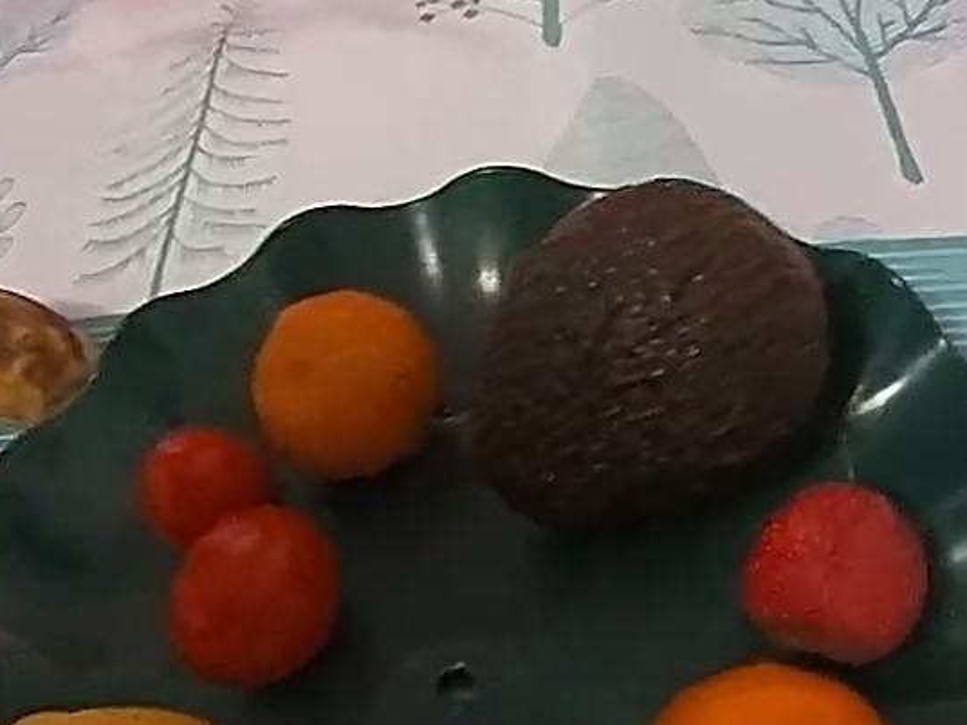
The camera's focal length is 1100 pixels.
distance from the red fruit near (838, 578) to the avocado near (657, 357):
0.049 meters
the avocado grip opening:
0.065 meters
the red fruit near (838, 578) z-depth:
0.182 meters
